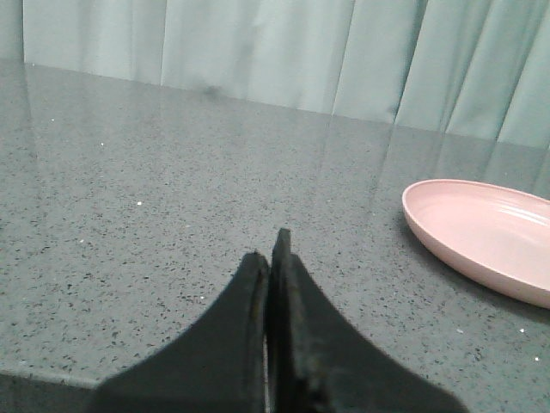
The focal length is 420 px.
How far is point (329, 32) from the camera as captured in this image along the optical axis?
719 mm

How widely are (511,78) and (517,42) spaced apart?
61 millimetres

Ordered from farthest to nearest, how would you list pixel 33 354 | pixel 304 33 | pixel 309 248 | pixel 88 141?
1. pixel 304 33
2. pixel 88 141
3. pixel 309 248
4. pixel 33 354

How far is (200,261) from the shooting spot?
29.0cm

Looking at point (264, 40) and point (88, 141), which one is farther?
point (264, 40)

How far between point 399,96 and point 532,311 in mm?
527

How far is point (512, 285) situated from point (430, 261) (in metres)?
0.06

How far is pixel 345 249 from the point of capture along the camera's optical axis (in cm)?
33.3

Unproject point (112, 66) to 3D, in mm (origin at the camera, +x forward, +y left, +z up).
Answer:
(770, 297, 219)

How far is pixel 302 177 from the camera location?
465mm

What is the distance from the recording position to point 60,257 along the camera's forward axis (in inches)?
10.69

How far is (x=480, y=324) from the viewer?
272mm

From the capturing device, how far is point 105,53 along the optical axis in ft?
2.50

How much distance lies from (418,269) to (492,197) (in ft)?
0.57

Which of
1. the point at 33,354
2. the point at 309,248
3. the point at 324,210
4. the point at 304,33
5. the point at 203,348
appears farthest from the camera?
the point at 304,33

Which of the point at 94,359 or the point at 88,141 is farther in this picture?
the point at 88,141

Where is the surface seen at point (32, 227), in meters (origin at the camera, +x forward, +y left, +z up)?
(0.299, 0.171, -0.028)

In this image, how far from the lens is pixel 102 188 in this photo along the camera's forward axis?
0.37 meters

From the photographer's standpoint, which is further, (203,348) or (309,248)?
(309,248)

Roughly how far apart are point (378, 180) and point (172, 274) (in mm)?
299

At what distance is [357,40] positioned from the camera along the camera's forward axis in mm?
721

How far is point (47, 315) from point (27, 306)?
0.046ft

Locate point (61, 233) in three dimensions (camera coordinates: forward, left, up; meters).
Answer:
(0.296, 0.149, -0.032)
